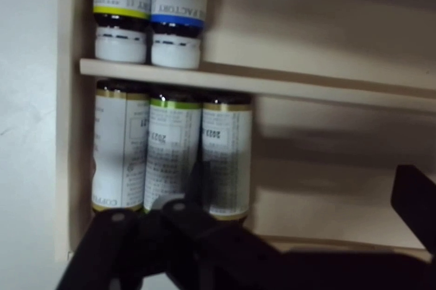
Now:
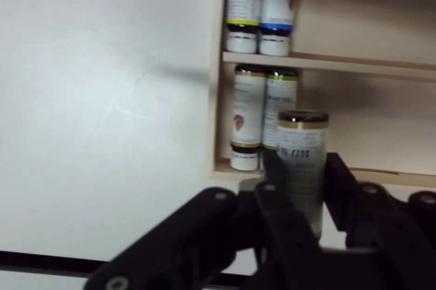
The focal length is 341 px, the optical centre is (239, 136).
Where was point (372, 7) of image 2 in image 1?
[336, 0]
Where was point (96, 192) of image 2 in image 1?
out of view
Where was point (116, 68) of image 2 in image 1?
out of view
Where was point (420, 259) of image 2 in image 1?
on the gripper
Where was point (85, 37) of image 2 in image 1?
out of view
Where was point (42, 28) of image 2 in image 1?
out of view
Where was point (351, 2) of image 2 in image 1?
out of view
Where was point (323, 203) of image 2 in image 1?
moved
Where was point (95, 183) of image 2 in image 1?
out of view
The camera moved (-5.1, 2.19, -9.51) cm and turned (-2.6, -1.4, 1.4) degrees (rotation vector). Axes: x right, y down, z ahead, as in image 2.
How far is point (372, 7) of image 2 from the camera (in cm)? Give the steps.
Same point in image 1: (336, 0)
Lens distortion: small
Without the rotation = (336, 0) rotated by (2.6, 1.4, -1.4) degrees = (343, -22)
Shift in x = 343 - 372 = -29 px
Pixels from centre = 343 - 239 = 104 px
Depth = (focal length * move right - pixels from centre * move ahead) / shift = (341 * (-5.1) - 104 * (-9.51)) / (-29) = (-1739.1 - (-989.04)) / (-29) = -750.06 / (-29) = 25.9 cm
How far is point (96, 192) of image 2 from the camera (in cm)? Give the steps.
Same point in image 1: out of view, so can't triangulate
Estimated depth ≈ 28.0 cm
